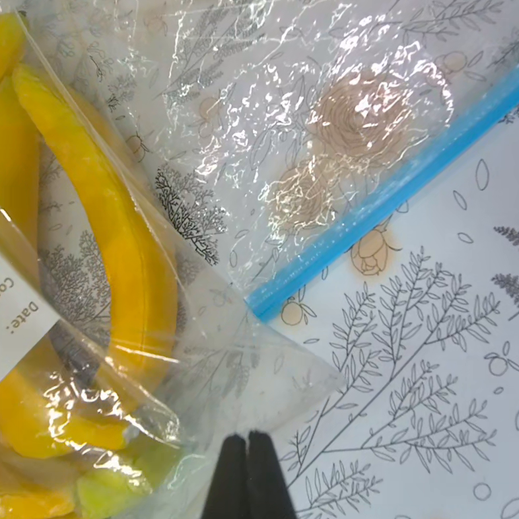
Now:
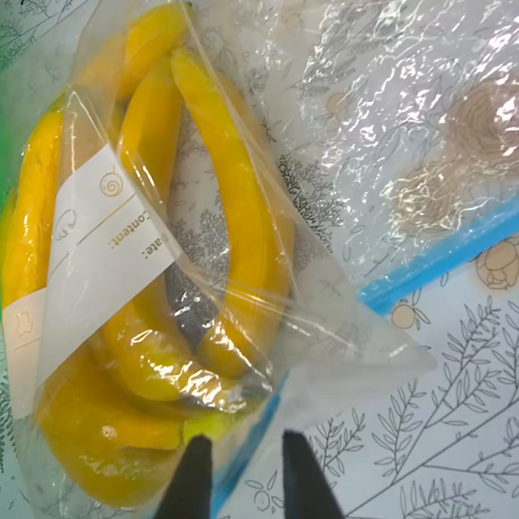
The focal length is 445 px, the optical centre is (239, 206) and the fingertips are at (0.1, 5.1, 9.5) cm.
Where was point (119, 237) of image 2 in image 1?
out of view
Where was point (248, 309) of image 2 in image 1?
[137, 361]
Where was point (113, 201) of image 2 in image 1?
out of view
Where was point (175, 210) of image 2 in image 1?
[49, 236]
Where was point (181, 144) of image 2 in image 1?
[45, 165]
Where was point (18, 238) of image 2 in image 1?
out of view
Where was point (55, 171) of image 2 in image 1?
out of view
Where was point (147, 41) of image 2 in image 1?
out of view
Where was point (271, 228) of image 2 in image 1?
[153, 257]
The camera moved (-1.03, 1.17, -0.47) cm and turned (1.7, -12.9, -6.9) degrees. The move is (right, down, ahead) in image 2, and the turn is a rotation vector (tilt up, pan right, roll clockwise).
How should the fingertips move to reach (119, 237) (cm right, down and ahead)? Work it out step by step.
In image 1: out of view, so can't triangulate
Estimated depth ≈ 20.6 cm
Right of the camera = (x - centre x) * depth / focal length = (119 - 239) * 20.6 / 445 = -5.6 cm
Down from the camera = (y - centre y) * depth / focal length = (237 - 206) * 20.6 / 445 = 1.4 cm
From the fingertips = (right, down, depth) - fingertips = (-5.6, 1.4, 20.6) - (0.1, 5.1, 9.5) = (-5.7, -3.7, 11.1) cm
Between the fingers? no
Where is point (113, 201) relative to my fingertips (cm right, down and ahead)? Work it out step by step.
In image 1: out of view, so can't triangulate
Estimated depth ≈ 20.9 cm
Right of the camera = (x - centre x) * depth / focal length = (113 - 239) * 20.9 / 445 = -5.9 cm
Down from the camera = (y - centre y) * depth / focal length = (201 - 206) * 20.9 / 445 = -0.2 cm
From the fingertips = (right, down, depth) - fingertips = (-5.9, -0.2, 20.9) - (0.1, 5.1, 9.5) = (-6.0, -5.3, 11.4) cm
Between the fingers? no
